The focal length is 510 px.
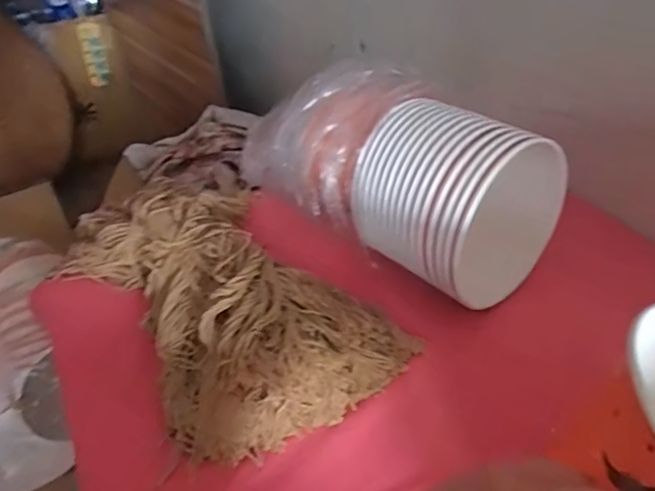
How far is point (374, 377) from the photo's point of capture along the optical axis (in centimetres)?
42.7

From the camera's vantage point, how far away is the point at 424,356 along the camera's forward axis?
0.450 metres

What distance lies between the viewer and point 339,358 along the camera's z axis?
1.434 ft

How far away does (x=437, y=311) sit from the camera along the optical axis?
49.1 centimetres

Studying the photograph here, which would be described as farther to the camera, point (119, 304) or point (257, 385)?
point (119, 304)

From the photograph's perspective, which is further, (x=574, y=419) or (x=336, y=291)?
(x=336, y=291)

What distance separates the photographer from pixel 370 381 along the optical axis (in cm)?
42.8

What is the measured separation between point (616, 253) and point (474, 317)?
0.510 feet

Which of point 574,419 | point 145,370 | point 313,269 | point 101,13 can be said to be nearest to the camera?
point 574,419

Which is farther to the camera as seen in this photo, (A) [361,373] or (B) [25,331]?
(B) [25,331]

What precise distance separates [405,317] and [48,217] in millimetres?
1018

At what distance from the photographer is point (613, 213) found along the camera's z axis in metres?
0.499

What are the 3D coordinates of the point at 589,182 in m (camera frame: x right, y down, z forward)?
(0.270, -0.064, 0.512)

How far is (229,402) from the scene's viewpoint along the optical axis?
1.346 feet

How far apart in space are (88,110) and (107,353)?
6.172 feet

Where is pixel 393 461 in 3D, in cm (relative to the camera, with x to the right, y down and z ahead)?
(5.1, 16.6, 39.0)

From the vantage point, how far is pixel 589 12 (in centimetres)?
50.0

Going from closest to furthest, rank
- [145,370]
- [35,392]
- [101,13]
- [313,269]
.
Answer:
[145,370]
[313,269]
[35,392]
[101,13]

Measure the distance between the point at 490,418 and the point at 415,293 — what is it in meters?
0.140

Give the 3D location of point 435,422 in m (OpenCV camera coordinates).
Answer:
(0.086, 0.141, 0.404)

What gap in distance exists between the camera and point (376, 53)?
3.218 ft

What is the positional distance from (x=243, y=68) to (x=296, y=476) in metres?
1.356

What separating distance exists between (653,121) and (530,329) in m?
0.239
